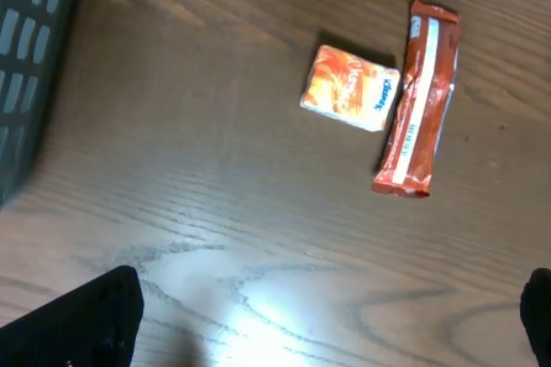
**how far from the orange sachet seen at [350, 87] are the gripper tips right now
(in inches) Reply in plain English.**
The fingertips are 10.0 in from the orange sachet seen at [350, 87].

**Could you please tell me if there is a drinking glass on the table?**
No, there is no drinking glass in view.

**How far forward is the red-brown bar seen at [419, 100], measured from the fingertips along where the gripper points? (in inches) Reply in plain English.**
Still 10.2 in.

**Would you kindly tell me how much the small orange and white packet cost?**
I'm afraid the photo doesn't show what the packet cost.

**Tell me the sideways offset of the red-brown bar seen at [419, 100] relative to the end effector. (in inches) Reply in plain English.**
Close to 3.1 in to the right.

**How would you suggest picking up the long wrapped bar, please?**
Grip gently across its narrow sides.

